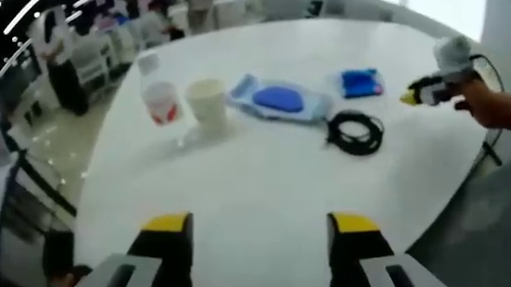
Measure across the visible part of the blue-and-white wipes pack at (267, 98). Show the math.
Actual size ≈ 21.2 cm
Endpoints: (231, 91), (329, 110)
Size in pixels = √((329 - 231)² + (110 - 91)²) = 100 px
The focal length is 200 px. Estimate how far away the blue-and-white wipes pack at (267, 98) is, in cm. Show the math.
Depth = focal length · actual size / size in pixels = 200 · 21.2 / 100 = 42.4 cm
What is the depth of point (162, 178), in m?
0.29
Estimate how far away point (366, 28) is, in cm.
101.6
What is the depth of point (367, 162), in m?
0.28
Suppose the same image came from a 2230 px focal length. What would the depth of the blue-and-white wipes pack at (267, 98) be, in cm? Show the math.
Depth = focal length · actual size / size in pixels = 2230 · 21.2 / 100 = 472.8 cm
